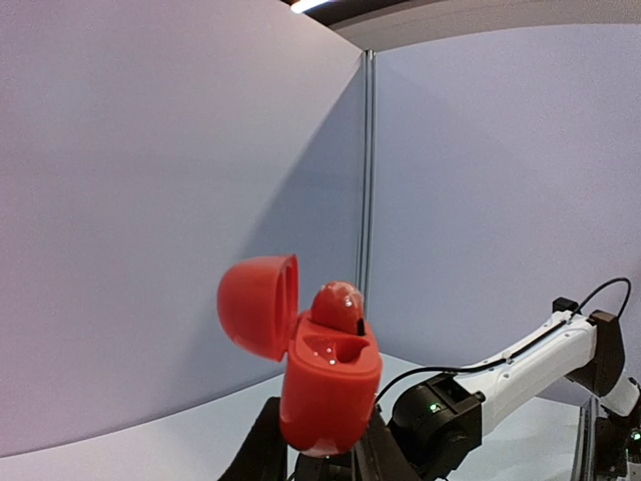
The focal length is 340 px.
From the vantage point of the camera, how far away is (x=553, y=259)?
2.223ft

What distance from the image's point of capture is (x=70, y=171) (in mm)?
434

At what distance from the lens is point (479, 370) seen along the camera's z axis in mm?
298

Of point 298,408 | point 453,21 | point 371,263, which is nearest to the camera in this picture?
point 298,408

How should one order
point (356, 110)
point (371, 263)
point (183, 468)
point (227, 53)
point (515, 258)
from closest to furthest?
point (183, 468), point (227, 53), point (515, 258), point (356, 110), point (371, 263)

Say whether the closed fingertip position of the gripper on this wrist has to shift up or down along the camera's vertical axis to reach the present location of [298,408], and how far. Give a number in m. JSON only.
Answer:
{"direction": "up", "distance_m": 0.018}

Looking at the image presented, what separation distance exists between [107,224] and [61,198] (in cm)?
9.2

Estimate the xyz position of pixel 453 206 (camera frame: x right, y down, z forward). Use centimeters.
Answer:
(35.8, -7.4, 85.5)

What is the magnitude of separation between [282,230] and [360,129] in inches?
16.49

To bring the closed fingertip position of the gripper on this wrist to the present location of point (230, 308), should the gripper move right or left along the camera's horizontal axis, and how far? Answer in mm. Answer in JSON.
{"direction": "left", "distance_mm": 20}

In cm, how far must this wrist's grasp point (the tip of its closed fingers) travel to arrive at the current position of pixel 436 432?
21.1

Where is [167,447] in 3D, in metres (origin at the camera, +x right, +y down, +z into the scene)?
(-0.271, 0.383, 0.492)

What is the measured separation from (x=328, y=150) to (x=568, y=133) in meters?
0.618

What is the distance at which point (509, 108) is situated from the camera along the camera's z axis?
0.723 meters

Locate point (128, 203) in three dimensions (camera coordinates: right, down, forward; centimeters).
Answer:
(-32.1, -5.3, 51.6)

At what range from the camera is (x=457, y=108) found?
0.821 m

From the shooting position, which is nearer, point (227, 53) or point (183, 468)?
point (183, 468)

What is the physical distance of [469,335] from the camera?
32.83 inches

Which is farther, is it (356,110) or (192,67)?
(356,110)

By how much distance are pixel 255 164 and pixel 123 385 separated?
0.525m

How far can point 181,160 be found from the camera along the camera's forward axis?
58.4cm

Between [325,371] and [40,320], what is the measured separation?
58.0 cm

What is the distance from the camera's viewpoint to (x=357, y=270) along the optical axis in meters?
1.048

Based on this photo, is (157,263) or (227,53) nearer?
(157,263)

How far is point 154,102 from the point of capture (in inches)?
20.57

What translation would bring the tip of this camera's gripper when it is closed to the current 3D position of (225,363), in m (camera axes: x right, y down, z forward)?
(-0.205, 0.232, 0.611)

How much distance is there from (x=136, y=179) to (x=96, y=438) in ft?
1.599
